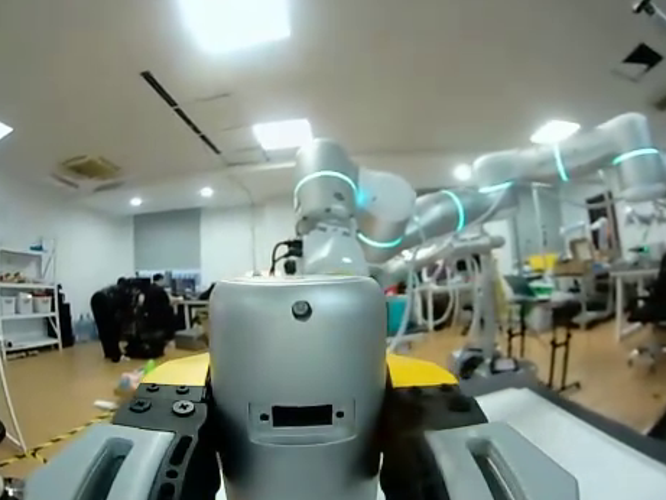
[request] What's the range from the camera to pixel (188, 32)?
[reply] approximately 1.44 meters
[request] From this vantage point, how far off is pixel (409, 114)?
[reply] approximately 2.95 meters
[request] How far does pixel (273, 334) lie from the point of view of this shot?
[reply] approximately 0.07 meters
